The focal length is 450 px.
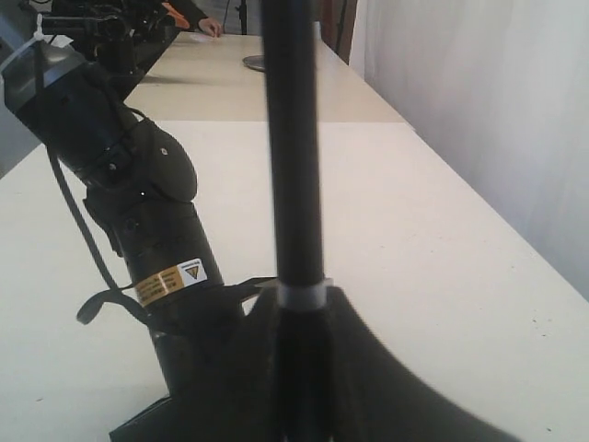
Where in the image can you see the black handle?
[293, 138]

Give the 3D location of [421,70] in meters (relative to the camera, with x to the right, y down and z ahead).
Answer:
(0.351, -0.359, 1.254)

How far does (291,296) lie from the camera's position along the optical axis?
0.105 m

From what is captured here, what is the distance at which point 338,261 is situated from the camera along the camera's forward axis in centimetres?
54.8

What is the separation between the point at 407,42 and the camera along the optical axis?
1.374 m

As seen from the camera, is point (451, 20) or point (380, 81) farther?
point (380, 81)

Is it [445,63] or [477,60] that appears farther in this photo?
[445,63]

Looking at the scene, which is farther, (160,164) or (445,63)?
(445,63)

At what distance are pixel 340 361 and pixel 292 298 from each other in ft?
0.086

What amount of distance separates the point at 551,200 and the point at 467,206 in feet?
0.401

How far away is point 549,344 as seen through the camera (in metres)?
0.440

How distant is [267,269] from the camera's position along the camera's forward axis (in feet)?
1.725

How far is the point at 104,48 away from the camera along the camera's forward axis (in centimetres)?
124.4

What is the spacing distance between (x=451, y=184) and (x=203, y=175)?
1.368ft

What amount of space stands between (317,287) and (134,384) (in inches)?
13.00

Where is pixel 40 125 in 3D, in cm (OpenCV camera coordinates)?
(-15.5, -4.6, 28.1)

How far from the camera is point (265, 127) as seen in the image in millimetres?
1000

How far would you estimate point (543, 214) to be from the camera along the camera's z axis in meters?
0.706
